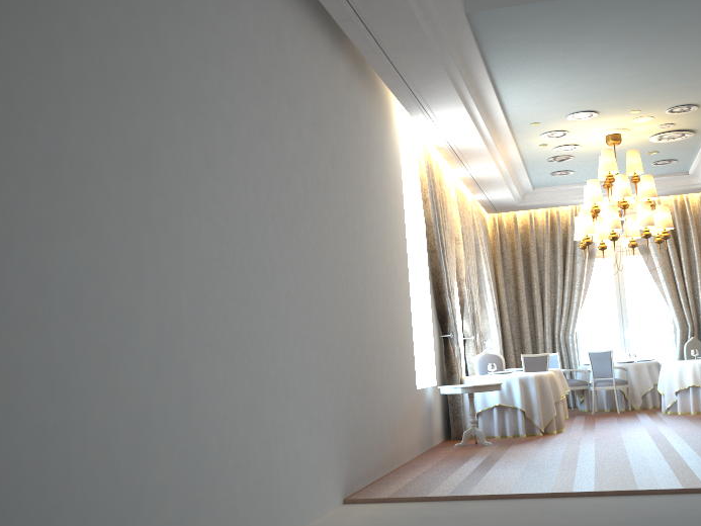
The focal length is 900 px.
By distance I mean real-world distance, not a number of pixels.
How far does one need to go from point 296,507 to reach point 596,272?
64.4 ft

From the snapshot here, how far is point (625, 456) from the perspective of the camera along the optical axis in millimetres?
9046

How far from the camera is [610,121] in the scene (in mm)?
12681

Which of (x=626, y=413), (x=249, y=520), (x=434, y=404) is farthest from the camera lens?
(x=626, y=413)

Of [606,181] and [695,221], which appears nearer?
[606,181]

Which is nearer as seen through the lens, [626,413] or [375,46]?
[375,46]

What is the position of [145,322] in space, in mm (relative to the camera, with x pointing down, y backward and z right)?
(292, -4468, -1012)

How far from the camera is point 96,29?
426cm

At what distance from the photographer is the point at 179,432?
472cm

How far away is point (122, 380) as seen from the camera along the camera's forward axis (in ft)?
13.8

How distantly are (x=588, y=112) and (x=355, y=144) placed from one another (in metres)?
4.50

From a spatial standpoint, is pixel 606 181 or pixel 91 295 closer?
pixel 91 295

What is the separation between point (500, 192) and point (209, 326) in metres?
11.7

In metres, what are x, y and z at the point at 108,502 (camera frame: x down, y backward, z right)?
(1.06, -4.01, -1.07)

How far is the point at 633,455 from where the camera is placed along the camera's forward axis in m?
9.08

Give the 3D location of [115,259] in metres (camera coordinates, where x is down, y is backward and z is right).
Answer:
(-0.02, -4.25, -1.10)

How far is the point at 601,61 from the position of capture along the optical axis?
32.8 feet

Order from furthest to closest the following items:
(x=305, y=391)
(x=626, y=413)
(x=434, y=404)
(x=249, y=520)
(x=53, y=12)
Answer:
(x=626, y=413) > (x=434, y=404) > (x=305, y=391) > (x=249, y=520) > (x=53, y=12)

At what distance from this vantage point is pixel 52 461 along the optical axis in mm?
3631

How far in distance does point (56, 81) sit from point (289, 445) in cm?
329

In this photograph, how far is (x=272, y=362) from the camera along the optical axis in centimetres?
614

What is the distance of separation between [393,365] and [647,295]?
16.3 metres

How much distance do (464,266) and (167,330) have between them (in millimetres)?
10237
